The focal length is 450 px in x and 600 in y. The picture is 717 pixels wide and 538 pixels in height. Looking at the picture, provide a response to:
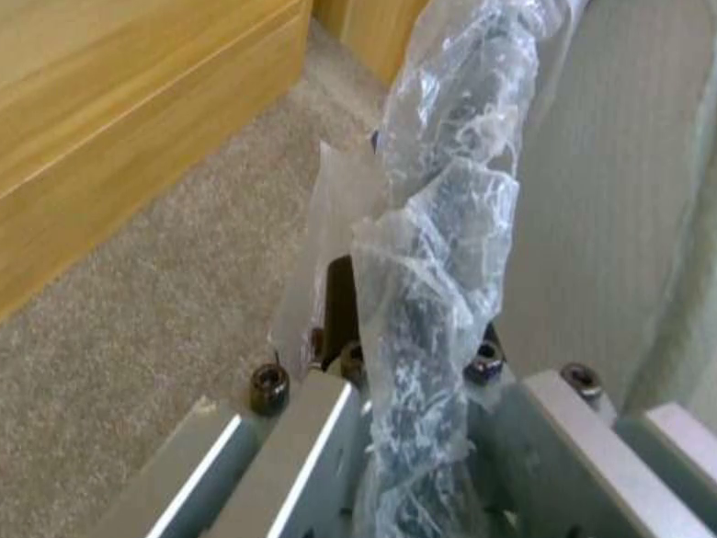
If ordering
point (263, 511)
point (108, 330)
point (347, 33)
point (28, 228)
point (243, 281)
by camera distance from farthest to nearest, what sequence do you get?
point (347, 33), point (243, 281), point (108, 330), point (28, 228), point (263, 511)

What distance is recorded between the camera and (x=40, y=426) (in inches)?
11.84

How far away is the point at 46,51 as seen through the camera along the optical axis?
0.321m

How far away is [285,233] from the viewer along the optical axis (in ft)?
1.376

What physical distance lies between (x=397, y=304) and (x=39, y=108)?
0.317 meters

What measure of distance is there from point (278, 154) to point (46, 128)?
0.207 metres

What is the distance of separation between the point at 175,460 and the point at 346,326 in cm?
5.2

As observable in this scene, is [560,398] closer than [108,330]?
Yes

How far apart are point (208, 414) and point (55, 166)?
279 millimetres

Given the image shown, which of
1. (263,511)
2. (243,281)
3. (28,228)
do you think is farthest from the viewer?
(243,281)

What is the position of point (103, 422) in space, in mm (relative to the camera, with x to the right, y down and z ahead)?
(-180, 81, 313)

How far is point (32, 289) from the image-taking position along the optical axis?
1.074 feet

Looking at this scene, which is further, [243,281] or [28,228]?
[243,281]

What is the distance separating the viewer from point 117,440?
0.311 m

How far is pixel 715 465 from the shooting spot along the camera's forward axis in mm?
72

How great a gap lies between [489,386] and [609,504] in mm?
37

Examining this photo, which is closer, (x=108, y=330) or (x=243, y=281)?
(x=108, y=330)

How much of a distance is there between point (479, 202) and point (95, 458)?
30.7cm

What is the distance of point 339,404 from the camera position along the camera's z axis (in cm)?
8.5

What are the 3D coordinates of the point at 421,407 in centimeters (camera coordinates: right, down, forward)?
(1.3, 2.2, 9.7)

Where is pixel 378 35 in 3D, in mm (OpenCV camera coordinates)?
(24, -211, 535)

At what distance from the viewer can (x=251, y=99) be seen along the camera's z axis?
448 millimetres

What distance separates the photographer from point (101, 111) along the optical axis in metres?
0.313
